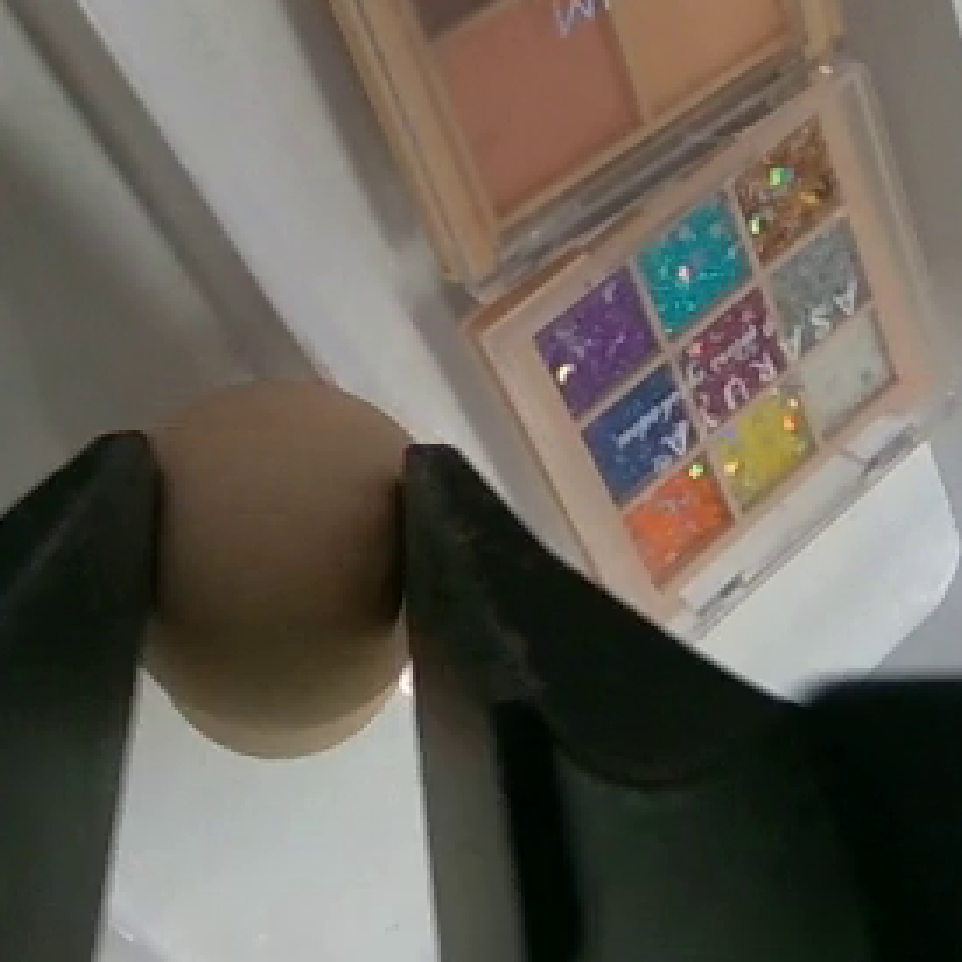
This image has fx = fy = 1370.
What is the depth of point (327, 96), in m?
0.180
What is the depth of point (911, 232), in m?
0.216
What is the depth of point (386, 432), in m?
0.144
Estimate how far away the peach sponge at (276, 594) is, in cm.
14.3
